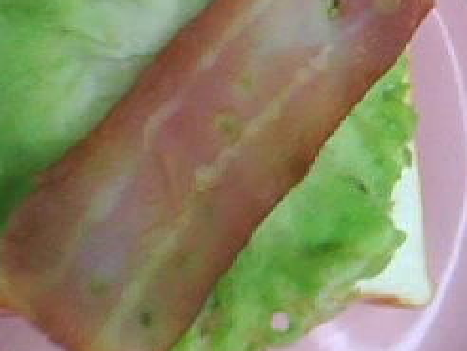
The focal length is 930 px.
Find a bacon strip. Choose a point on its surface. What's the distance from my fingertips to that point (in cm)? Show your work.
Where the fingertips would meet: at (239, 289), depth ≈ 12.1 cm
Bacon strip: at (114, 255), depth ≈ 19.6 cm
Ahead = object depth - fingertip depth = 19.6 - 12.1 = 7.5 cm
Right of the fingertips ≈ -2.6 cm
Down from the fingertips ≈ 1.2 cm
Straight-line distance = sqrt(ahead^2 + right^2 + down^2) = sqrt(7.5^2 + (-2.6)^2 + 1.2^2) = 8.0 cm
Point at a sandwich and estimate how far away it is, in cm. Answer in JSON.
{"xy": [46, 80], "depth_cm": 20.1}
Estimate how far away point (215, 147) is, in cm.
20.6
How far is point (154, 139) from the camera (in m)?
0.20
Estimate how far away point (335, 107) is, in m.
0.22
